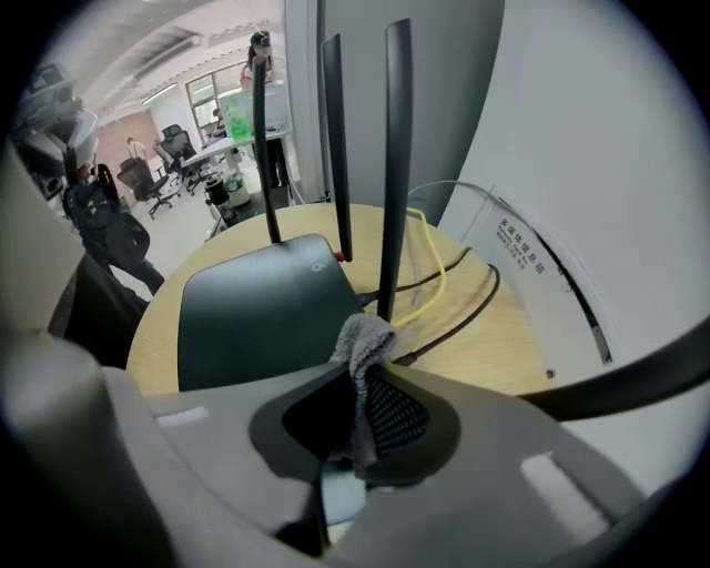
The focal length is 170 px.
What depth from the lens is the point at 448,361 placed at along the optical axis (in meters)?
0.15

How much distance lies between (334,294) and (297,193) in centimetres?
37.9

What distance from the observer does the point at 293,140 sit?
242 millimetres

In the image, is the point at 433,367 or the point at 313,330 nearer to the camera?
the point at 313,330

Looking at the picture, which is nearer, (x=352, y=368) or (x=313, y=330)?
(x=352, y=368)

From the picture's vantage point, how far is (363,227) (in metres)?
0.26

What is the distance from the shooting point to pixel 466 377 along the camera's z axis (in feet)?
0.47

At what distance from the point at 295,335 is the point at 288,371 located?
0.087 feet

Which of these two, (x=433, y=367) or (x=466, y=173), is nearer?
(x=433, y=367)

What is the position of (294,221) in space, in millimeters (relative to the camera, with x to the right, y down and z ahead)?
(-106, -102, 266)

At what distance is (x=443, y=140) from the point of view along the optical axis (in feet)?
1.10

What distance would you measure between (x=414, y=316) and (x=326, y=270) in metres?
0.10

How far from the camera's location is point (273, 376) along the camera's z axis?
10.2 centimetres

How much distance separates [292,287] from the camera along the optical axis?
0.471ft

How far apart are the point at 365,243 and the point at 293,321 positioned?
6.15 inches

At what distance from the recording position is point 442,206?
544mm

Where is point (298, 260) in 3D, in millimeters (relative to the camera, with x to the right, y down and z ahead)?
(-58, -21, 162)
